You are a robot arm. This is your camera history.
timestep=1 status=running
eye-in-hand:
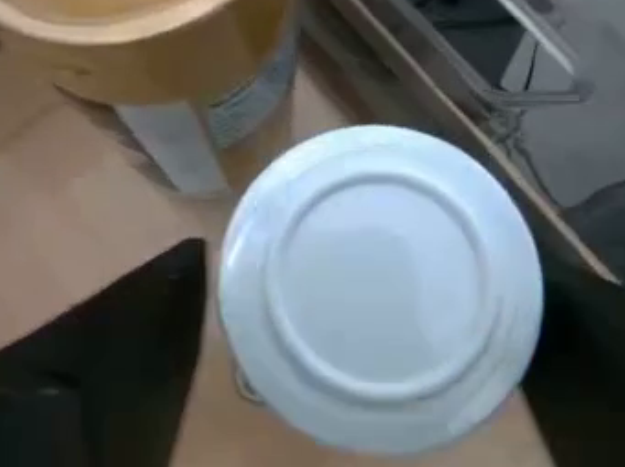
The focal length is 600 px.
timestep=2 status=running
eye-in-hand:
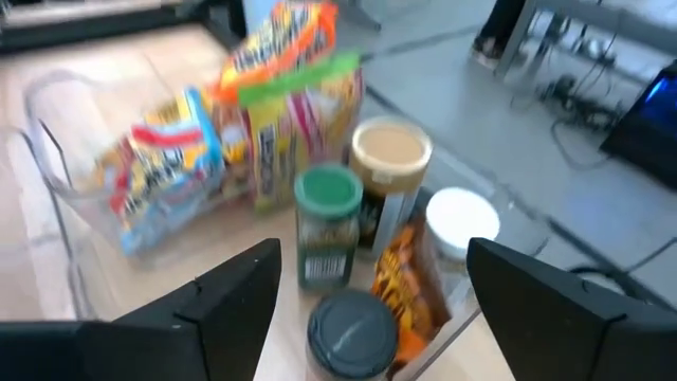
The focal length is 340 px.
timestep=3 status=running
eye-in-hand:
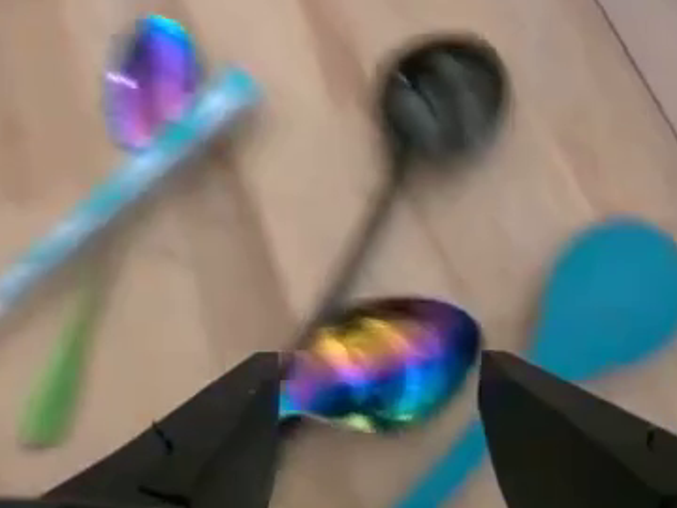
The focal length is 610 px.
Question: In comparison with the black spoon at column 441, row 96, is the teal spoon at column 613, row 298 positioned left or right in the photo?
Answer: right

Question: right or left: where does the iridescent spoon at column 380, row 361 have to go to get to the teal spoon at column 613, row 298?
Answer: right

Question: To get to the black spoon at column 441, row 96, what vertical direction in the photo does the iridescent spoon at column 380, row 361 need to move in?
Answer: up

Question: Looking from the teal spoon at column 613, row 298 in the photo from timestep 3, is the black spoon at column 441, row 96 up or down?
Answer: up

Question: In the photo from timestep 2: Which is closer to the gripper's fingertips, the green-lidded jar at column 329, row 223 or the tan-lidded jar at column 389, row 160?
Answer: green-lidded jar

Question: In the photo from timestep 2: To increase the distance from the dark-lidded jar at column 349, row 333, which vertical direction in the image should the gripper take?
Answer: up

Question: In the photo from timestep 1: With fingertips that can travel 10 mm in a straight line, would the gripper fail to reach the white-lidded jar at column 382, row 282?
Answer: Yep.

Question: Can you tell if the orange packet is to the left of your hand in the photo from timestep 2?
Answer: Nope.

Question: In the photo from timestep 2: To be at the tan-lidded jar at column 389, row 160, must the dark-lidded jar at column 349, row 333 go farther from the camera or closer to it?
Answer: farther

